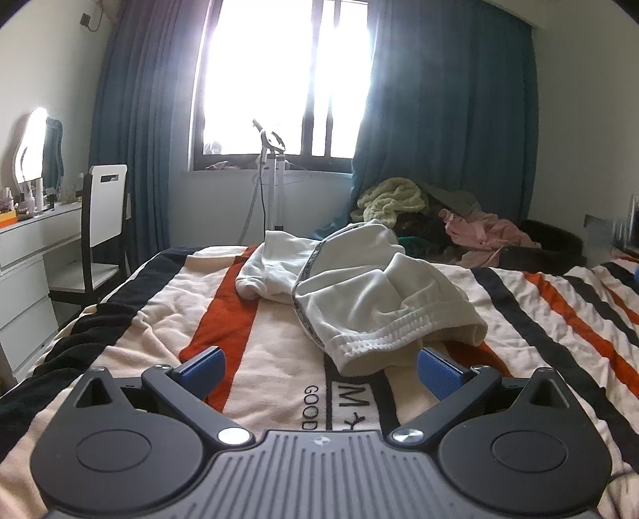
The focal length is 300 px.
how far away is the point at <251, 421> from the camera in this shot
Answer:
The distance from the camera to the point at <251, 421> comes out to 27.5 cm.
does the camera sit more than 320 cm from the point at <501, 165>
Answer:
No
Which of these two is further from the camera: the point at <401, 106>, the point at <342, 311>?
Answer:
Of the pair the point at <401, 106> and the point at <342, 311>, the one farther out is the point at <401, 106>.
From this vantage point, how far off is the point at <264, 196>?
Answer:
In camera coordinates, the point at <264, 196> has a depth of 178.6 cm.
Let me know whether the point at <247, 385> is farther from the camera than 56 cm.
Answer:
No
